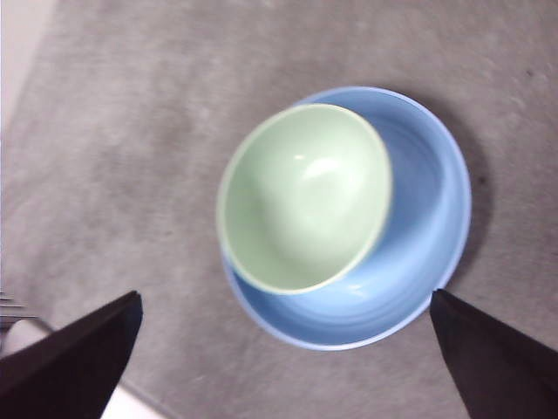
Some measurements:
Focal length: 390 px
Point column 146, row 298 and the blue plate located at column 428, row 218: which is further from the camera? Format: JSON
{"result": "point column 146, row 298"}

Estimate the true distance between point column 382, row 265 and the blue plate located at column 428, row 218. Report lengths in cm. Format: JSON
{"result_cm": 4.7}

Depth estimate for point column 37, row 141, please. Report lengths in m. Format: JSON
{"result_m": 0.615}

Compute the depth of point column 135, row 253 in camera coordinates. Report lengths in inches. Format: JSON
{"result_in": 17.1}

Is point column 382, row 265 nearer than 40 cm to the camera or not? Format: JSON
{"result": true}

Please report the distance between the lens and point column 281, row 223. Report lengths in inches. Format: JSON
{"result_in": 13.2}

